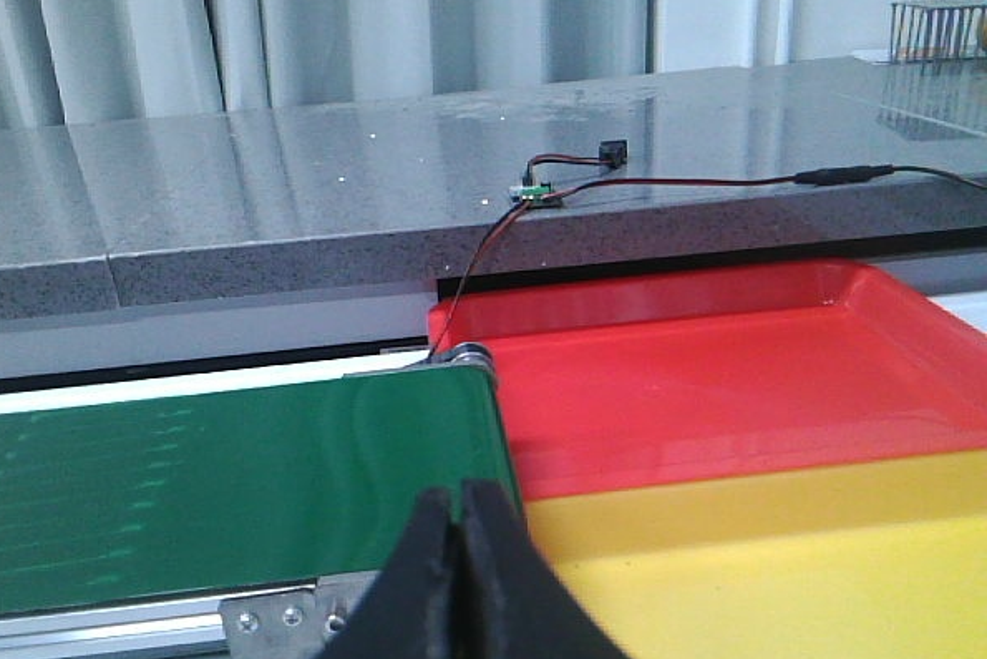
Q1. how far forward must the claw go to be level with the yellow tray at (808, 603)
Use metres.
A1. 0.188

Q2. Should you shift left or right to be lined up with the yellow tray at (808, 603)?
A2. right

